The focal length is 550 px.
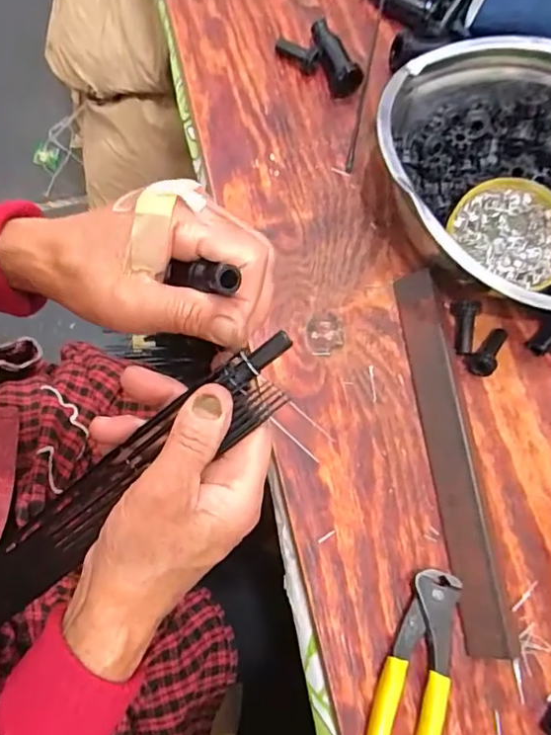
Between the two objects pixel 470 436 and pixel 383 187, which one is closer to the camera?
pixel 470 436

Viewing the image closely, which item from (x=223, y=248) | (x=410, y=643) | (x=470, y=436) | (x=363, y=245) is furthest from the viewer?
(x=363, y=245)

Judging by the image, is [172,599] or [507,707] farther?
[507,707]

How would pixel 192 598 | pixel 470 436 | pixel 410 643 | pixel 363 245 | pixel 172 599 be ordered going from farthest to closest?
1. pixel 192 598
2. pixel 363 245
3. pixel 470 436
4. pixel 410 643
5. pixel 172 599

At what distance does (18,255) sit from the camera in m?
0.271

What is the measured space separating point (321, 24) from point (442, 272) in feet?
0.791

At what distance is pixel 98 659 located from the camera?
22.3cm

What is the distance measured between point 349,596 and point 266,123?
0.372m

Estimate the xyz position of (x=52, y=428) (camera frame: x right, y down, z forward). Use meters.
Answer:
(-0.204, 0.057, 0.469)

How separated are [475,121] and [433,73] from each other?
48 millimetres

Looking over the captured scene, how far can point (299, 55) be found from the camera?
0.505 metres

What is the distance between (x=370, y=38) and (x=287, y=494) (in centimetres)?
40.9

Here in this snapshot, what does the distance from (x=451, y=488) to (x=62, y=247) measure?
30.0 centimetres

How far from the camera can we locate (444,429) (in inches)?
16.30

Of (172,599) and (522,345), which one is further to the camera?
(522,345)

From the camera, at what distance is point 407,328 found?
0.437 meters

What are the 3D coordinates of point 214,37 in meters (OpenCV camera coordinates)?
(-0.059, -0.276, 0.505)

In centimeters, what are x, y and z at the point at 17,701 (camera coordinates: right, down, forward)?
(-12.6, 16.4, 23.4)

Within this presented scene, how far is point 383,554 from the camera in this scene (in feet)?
1.247

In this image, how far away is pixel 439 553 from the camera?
0.386 m

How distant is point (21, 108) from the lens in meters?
1.591

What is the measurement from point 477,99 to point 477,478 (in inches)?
11.63

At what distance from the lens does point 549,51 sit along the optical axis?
46.8cm
